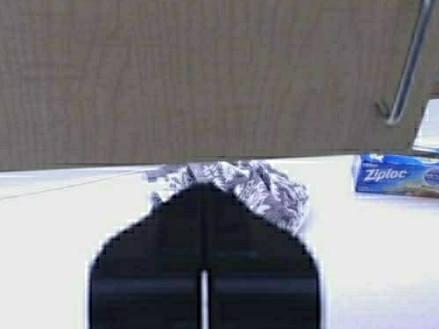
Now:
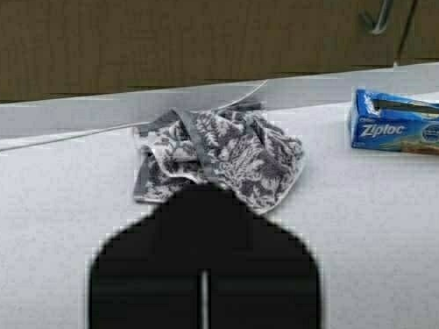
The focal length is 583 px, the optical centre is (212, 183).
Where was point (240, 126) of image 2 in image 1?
[246, 172]
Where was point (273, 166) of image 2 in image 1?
[279, 210]
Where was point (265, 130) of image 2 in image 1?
[271, 175]
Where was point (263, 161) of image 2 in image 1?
[269, 206]
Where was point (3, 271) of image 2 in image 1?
[16, 319]
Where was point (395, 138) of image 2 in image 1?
[398, 182]
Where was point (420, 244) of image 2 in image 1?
[424, 288]
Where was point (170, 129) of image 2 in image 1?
[178, 175]
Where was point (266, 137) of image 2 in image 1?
[272, 182]
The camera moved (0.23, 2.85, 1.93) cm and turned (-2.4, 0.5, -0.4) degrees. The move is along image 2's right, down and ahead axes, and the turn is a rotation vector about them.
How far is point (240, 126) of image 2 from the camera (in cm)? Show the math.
Match in image 1: (246, 172)
Lens distortion: small
Without the rotation = (246, 172) rotated by (2.4, -0.5, 0.4) degrees = (241, 148)
Parallax in y = 148 - 126 = 22 px
Pixels from centre = 148 - 183 = -35 px
Depth = (focal length · move down - pixels from centre · move ahead) / parallax = (583 · 2.85 - (-35) · 1.93) / 22 = (1661.55 - (-67.55)) / 22 = 1729.1 / 22 = 78.6 cm
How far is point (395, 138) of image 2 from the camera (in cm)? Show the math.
Match in image 1: (398, 182)
Lens distortion: small
Without the rotation = (398, 182) rotated by (2.4, -0.5, 0.4) degrees = (393, 159)
Parallax in y = 159 - 138 = 21 px
Pixels from centre = 159 - 183 = -24 px
Depth = (focal length · move down - pixels from centre · move ahead) / parallax = (583 · 2.85 - (-24) · 1.93) / 21 = (1661.55 - (-46.32)) / 21 = 1707.87 / 21 = 81.3 cm
